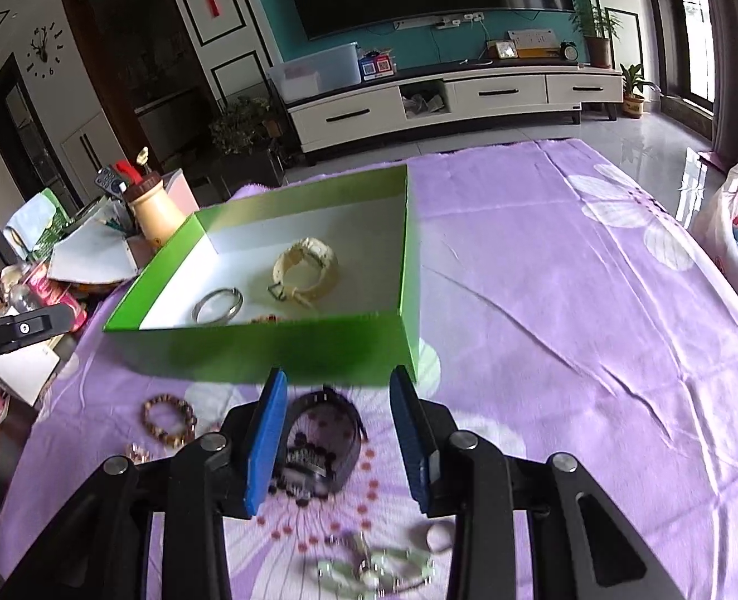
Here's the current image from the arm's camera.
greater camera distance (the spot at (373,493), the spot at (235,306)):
the spot at (235,306)
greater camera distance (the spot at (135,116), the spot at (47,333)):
the spot at (135,116)
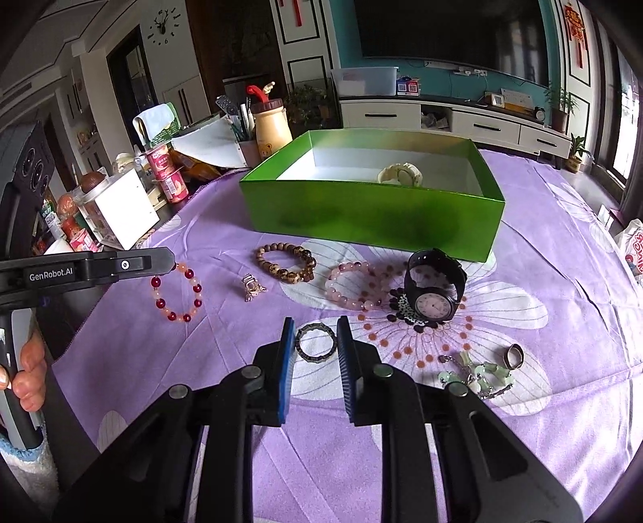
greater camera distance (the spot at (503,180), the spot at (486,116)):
the spot at (486,116)
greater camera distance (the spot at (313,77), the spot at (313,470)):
the spot at (313,77)
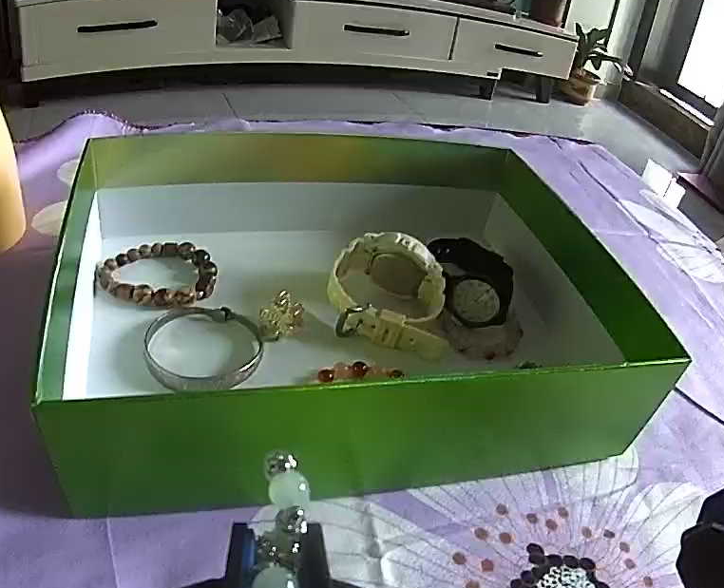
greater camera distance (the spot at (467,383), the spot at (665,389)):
the spot at (665,389)
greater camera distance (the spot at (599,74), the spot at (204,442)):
the spot at (599,74)
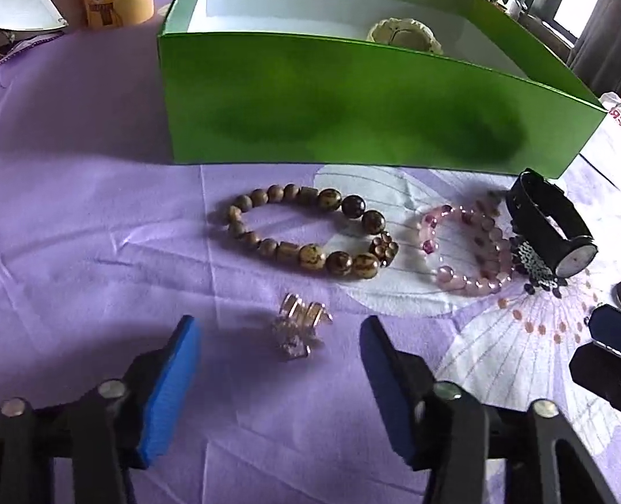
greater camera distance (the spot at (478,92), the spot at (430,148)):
the spot at (430,148)
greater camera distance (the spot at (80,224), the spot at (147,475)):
the spot at (80,224)
